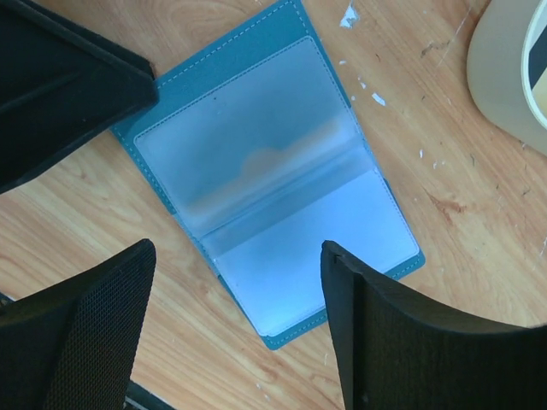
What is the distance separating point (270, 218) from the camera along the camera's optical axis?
0.189 m

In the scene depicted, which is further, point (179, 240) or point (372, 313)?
point (179, 240)

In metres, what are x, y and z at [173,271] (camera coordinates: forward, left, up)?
(0.199, 0.055, -0.036)

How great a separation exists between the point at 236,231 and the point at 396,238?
0.086 metres

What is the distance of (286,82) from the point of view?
169 mm

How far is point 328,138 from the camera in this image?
179mm

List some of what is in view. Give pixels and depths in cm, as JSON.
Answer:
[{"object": "beige oval tray", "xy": [500, 85], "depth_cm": 16.2}, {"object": "teal card holder", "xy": [268, 171], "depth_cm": 18.1}]

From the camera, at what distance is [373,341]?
0.085m

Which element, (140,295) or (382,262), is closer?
(140,295)

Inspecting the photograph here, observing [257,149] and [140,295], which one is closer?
[140,295]

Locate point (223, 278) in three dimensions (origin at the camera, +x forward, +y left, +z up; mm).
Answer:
(199, 27, -40)

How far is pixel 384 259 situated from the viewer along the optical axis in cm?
20.4

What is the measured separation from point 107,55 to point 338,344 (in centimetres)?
13.3

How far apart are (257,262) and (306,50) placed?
108mm

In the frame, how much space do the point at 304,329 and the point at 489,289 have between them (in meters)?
0.118

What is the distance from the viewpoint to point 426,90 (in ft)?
0.623

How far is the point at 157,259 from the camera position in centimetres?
19.5

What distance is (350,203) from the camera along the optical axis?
0.191 metres
